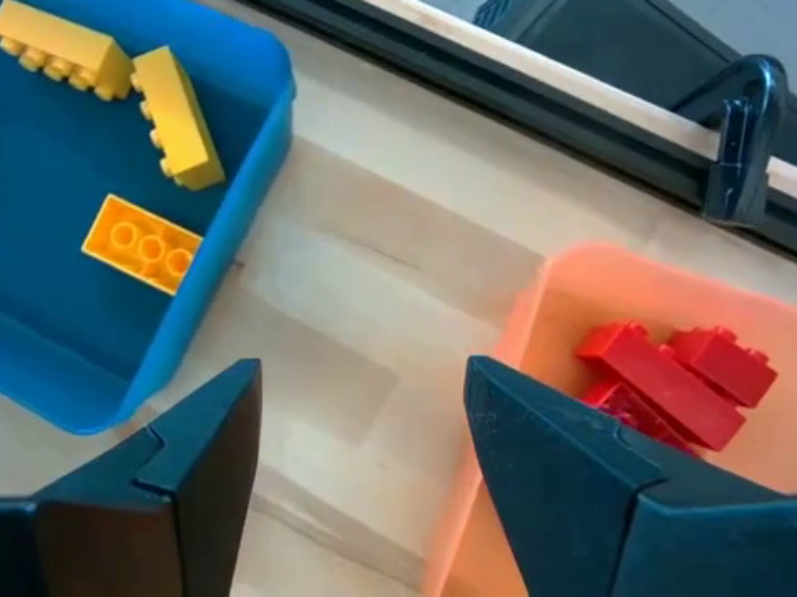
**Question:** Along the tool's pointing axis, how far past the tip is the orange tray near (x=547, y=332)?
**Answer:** Approximately 5.9 inches.

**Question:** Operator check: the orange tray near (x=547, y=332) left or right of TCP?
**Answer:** Right, no doubt.

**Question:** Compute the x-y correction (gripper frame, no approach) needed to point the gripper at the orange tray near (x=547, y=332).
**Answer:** Go 3.9 inches right and 2.2 inches down.

